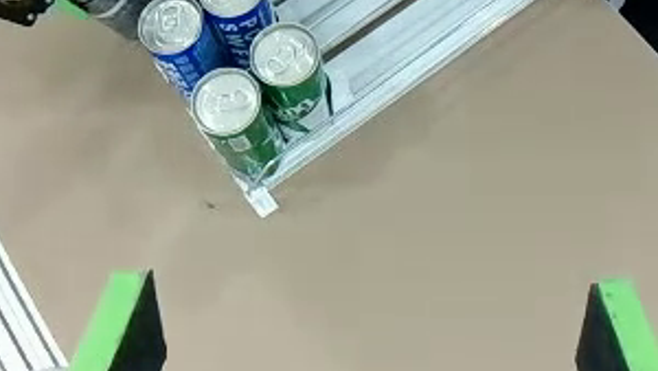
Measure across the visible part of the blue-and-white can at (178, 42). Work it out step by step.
Actual size ≈ 4.8 cm
Edges: (153, 58), (208, 25)
Size in the image = √((208 - 153)² + (58 - 25)²) = 64 px
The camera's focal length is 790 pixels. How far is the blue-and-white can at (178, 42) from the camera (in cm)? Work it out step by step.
Depth = focal length · actual size / size in the image = 790 · 4.8 / 64 = 59.2 cm
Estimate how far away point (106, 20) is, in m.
0.63
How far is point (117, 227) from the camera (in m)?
0.67
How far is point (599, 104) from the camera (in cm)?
68.9
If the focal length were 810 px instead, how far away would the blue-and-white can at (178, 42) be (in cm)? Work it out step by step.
Depth = focal length · actual size / size in the image = 810 · 4.8 / 64 = 60.8 cm
